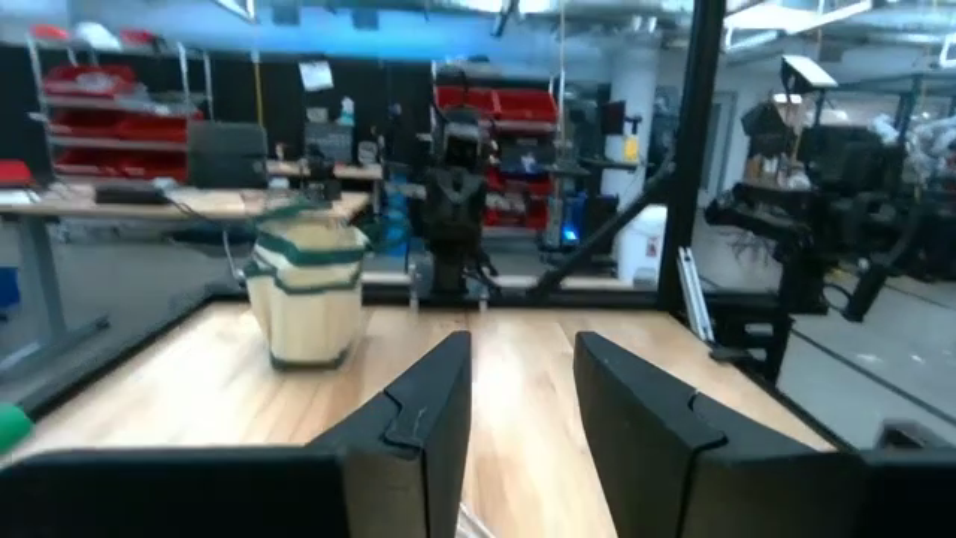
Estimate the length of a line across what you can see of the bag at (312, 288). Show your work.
Real span: about 13.2 cm
Edges: (247, 283), (360, 292)
Apparent span = sqrt((360 - 247)^2 + (292 - 283)^2) = 113 px
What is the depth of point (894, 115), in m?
4.782
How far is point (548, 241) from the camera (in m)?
4.614
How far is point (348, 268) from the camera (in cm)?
51.9
